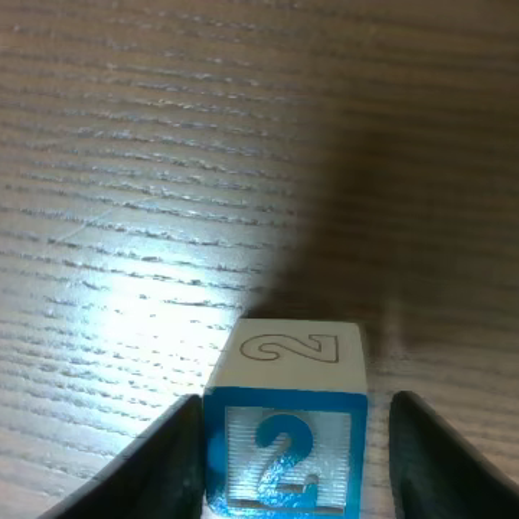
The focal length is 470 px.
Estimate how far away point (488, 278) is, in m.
0.10
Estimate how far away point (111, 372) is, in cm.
11.8
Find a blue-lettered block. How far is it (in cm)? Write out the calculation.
Pixel: (286, 394)
Edges: (205, 418), (365, 418)
Size in the image = 365 - 205 = 160 px
Real size: about 2.8 cm
Distance = focal length * real size / size in the image = 470 * 2.8 / 160 = 8.2 cm
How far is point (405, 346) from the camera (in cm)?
11.0
